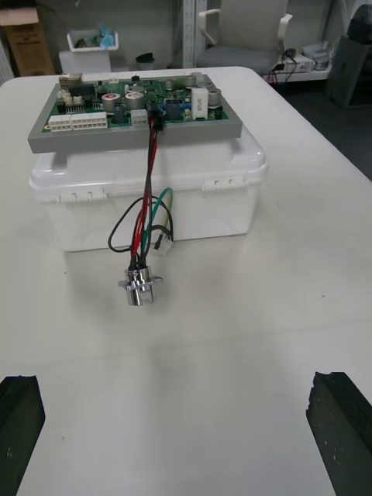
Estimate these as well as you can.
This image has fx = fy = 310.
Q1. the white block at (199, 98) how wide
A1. 0.6 inches

